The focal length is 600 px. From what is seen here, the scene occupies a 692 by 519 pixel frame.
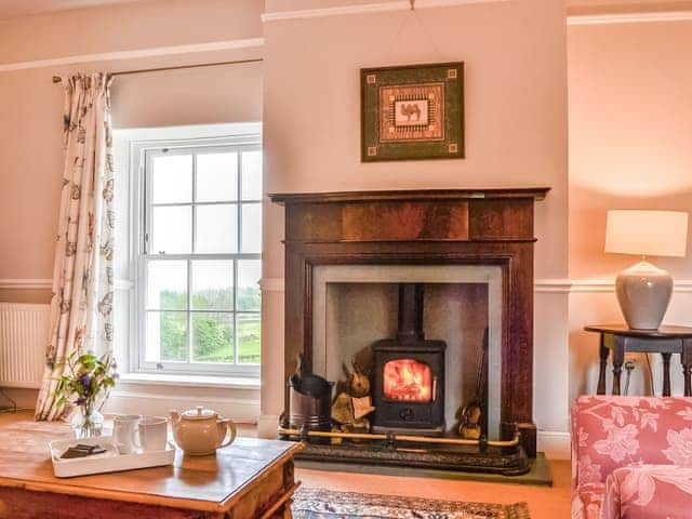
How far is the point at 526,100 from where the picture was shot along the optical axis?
3.28 meters

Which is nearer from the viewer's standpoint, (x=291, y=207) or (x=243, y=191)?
(x=291, y=207)

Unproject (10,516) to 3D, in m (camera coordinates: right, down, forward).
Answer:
(-0.89, 0.68, 1.60)

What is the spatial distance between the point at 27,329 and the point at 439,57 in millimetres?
3237

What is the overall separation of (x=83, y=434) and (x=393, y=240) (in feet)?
5.99

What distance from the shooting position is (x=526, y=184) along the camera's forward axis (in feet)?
10.7

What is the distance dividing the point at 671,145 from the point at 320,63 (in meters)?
2.13

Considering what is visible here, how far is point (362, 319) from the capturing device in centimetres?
355

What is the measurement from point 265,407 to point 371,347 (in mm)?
717

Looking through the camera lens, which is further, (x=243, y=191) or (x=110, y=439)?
(x=243, y=191)

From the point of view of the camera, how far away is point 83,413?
1930 millimetres

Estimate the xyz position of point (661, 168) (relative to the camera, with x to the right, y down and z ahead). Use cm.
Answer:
(187, -54, 358)

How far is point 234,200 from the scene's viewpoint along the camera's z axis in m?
4.14

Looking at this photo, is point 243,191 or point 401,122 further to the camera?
point 243,191

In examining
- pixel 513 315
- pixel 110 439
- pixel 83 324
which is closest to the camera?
pixel 110 439

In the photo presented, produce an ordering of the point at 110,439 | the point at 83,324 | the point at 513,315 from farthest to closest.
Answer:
the point at 83,324, the point at 513,315, the point at 110,439

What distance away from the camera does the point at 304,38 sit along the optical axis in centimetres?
352

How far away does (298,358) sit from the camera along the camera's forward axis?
3305mm

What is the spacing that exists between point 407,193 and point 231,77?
1533 mm

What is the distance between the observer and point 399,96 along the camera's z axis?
3.40 m

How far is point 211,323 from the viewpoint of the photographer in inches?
164

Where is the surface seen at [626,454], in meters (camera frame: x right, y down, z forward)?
(0.72, 0.50, 1.54)

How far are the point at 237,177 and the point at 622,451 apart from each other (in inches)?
124
